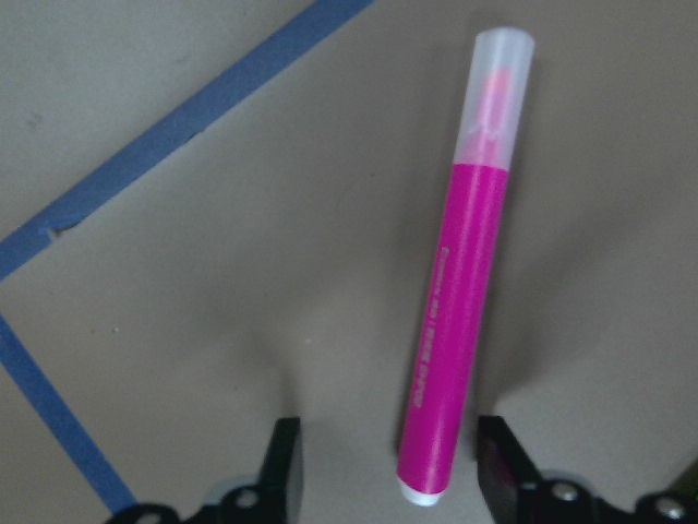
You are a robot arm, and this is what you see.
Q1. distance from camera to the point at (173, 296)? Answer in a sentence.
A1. I'd estimate 0.159m.

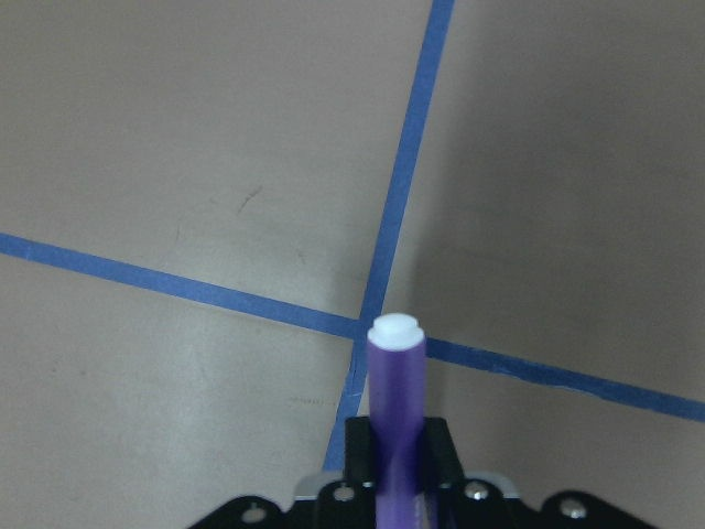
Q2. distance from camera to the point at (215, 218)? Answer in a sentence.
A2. I'd estimate 0.251m.

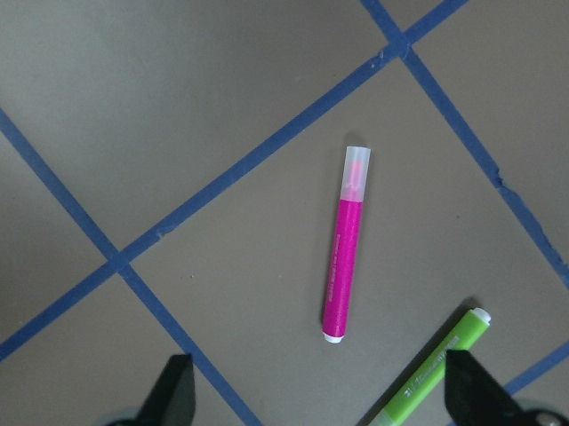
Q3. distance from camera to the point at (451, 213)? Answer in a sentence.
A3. I'd estimate 0.260m.

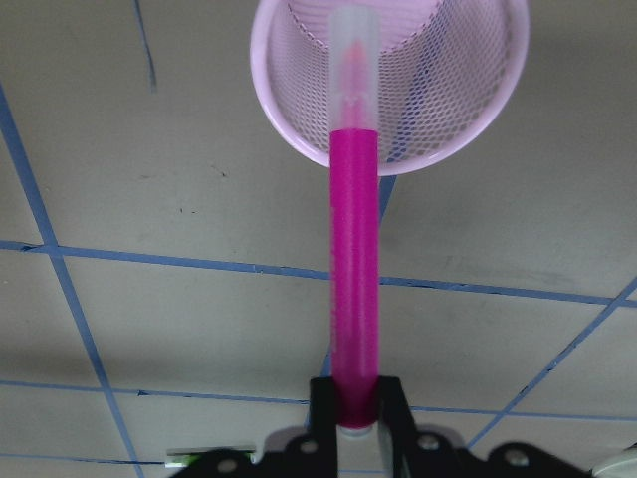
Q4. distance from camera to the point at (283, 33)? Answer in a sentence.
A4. I'd estimate 0.186m.

